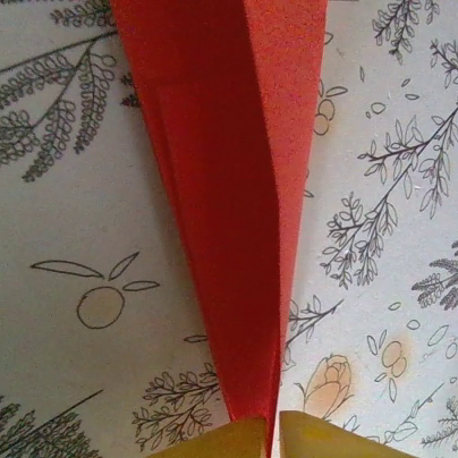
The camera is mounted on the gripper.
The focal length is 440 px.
[request] How far does the hand need to go straight ahead to be even with the red paper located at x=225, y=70?
[reply] about 0.8 inches
[request] How far sideways must you move the gripper to be aligned with the red paper?
[reply] 0.4 inches to the left
